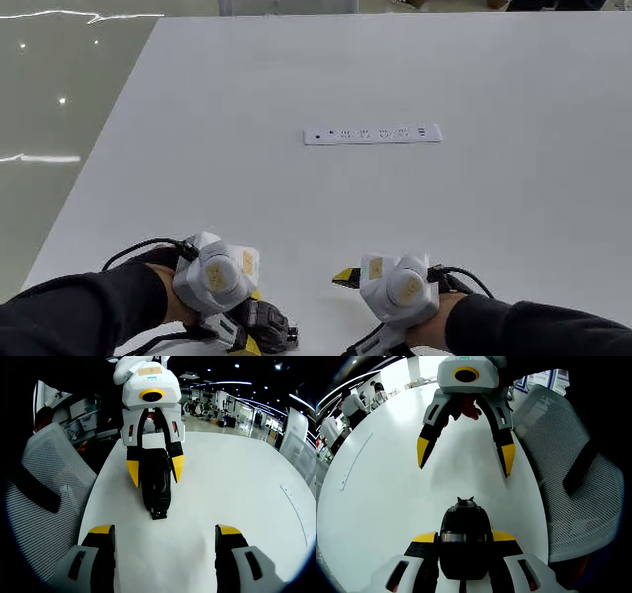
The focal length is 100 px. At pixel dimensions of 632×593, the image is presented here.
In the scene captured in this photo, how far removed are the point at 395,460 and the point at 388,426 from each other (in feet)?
0.99

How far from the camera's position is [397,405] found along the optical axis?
505mm

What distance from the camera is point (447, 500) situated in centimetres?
17.1

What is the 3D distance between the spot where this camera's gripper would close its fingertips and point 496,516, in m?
0.06

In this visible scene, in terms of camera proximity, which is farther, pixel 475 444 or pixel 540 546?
pixel 475 444

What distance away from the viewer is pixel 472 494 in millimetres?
177

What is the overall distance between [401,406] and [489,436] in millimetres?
714

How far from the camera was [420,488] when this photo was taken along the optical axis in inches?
7.12

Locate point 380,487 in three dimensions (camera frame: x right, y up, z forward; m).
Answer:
(-0.210, -0.018, 0.181)

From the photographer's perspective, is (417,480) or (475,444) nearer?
(417,480)

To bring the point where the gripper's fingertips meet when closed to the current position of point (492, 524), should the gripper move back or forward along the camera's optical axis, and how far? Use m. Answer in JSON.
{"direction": "forward", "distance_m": 0.037}

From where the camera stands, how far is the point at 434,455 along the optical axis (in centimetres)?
21.9

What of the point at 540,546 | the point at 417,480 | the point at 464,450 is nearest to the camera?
the point at 540,546

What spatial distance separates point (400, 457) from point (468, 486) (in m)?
0.19

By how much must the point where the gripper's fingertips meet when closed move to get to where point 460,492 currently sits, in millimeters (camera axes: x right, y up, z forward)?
(-19, 37, 62)

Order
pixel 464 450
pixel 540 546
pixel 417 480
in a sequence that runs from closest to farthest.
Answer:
pixel 540 546, pixel 417 480, pixel 464 450

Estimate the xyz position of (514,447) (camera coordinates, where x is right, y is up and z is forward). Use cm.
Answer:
(6.6, 4.8, 13.9)

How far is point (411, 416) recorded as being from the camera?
0.34 meters

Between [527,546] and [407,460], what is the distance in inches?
12.07

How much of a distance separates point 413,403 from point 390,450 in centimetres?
46.4

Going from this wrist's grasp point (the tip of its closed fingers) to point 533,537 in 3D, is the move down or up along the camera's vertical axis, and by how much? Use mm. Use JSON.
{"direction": "down", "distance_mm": 39}

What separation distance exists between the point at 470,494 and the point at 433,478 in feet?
0.25

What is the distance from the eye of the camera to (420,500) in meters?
0.17

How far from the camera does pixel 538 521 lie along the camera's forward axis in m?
0.15

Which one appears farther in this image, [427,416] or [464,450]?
[464,450]

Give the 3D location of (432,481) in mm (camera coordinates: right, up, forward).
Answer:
(-71, -2, 188)

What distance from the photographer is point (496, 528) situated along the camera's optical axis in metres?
0.15
